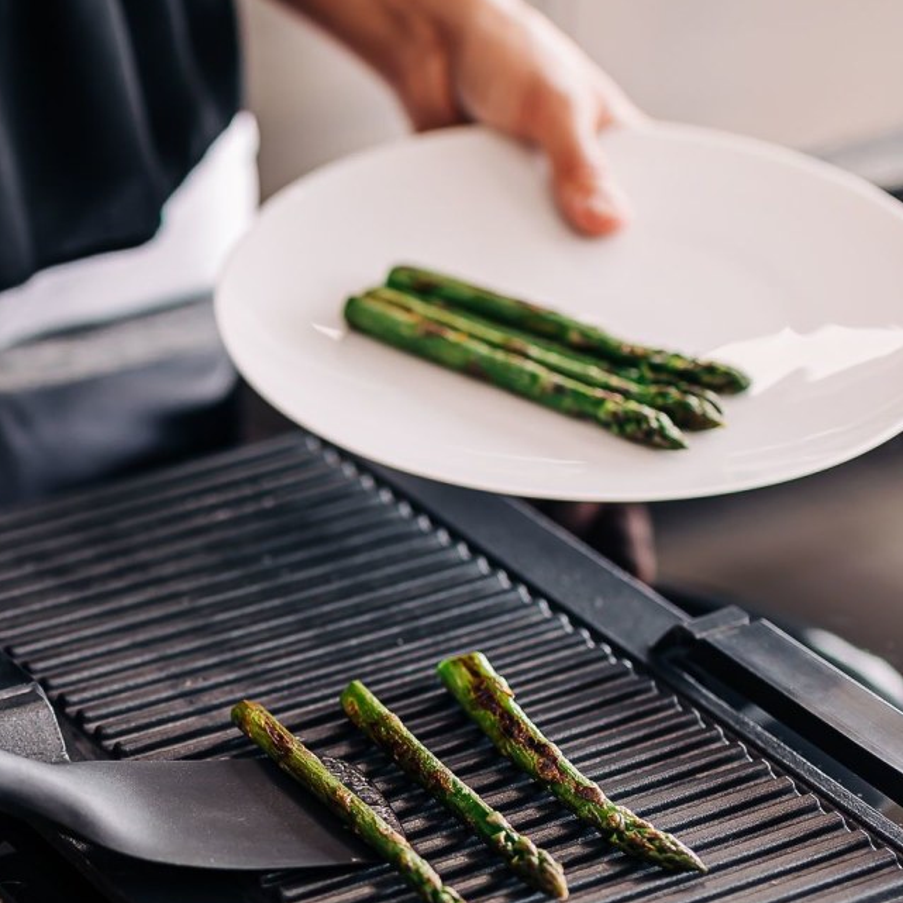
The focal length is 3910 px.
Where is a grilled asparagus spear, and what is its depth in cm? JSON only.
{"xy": [569, 364], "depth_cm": 133.1}
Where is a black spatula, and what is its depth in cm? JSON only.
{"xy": [126, 798], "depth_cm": 116.1}
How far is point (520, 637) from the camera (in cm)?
125.9
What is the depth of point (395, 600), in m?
1.284
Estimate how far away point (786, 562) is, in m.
1.321
